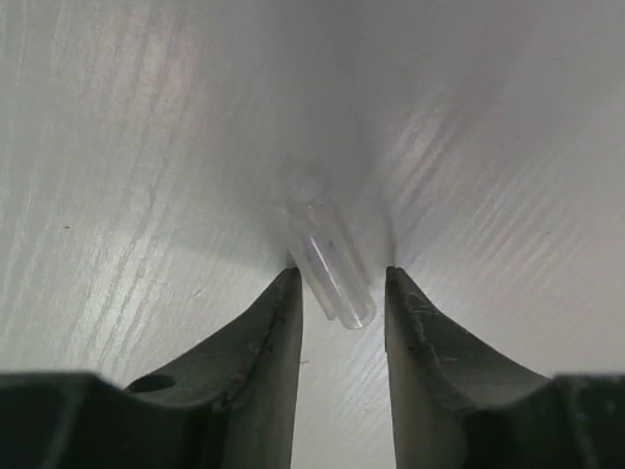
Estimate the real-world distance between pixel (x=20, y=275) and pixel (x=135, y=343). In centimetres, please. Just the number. 3.9
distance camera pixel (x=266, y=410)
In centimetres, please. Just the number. 8.2
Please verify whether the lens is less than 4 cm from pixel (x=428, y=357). nope
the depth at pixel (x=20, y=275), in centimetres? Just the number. 14.6
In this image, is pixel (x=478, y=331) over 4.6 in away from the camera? yep
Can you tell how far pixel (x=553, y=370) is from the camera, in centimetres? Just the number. 19.5
